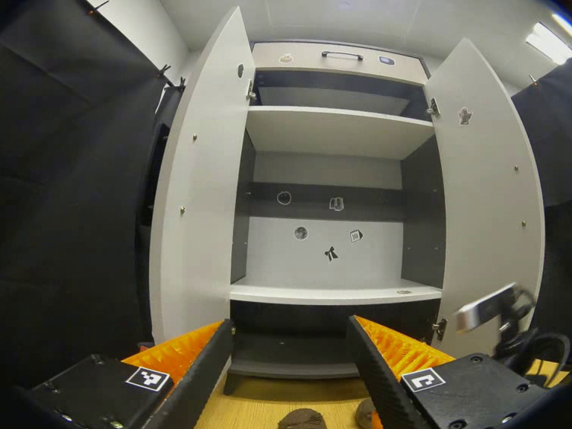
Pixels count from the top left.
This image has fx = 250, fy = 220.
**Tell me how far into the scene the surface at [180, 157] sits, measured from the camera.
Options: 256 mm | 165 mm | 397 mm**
256 mm

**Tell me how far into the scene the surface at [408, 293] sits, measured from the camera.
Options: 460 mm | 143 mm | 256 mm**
460 mm

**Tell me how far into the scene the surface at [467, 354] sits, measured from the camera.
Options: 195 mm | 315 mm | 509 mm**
315 mm

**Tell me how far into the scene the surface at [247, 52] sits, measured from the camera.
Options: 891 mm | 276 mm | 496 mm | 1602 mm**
496 mm

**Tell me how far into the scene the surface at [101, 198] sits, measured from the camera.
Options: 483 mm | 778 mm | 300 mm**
778 mm

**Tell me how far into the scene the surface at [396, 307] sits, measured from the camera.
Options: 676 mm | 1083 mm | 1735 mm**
676 mm

